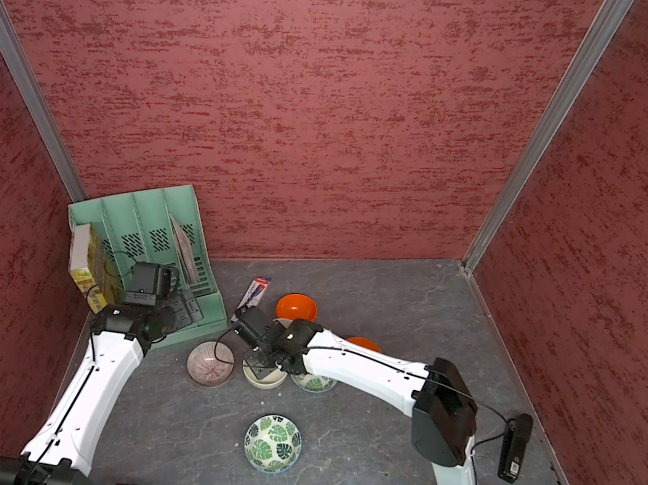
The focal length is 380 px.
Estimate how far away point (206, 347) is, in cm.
94.9
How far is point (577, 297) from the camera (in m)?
0.839
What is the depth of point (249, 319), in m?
0.657
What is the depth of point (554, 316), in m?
0.905
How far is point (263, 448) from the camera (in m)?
0.846
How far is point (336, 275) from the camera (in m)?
1.205
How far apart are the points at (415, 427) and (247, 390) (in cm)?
51.3
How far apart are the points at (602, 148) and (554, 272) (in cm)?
28.1
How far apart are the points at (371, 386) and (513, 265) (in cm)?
76.8
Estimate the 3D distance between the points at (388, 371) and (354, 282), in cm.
68.6
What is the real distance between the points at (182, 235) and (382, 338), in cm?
62.3
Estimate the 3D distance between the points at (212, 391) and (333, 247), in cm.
60.5
